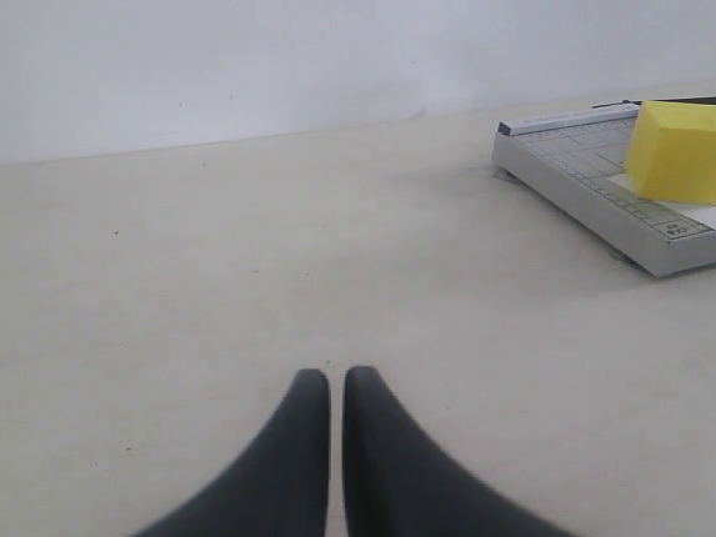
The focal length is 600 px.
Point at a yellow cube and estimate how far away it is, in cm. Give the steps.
Pixel: (681, 159)
Edges: (678, 202), (686, 103)
Span in pixels = √((686 - 678)² + (202 - 103)²) = 99 px
Physical span ≈ 8.0 cm
Distance from the camera = focal length · physical span / span in pixels = 600 · 8.0 / 99 = 48.5 cm
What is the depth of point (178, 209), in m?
0.538
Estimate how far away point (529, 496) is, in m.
0.305
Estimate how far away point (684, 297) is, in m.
0.441
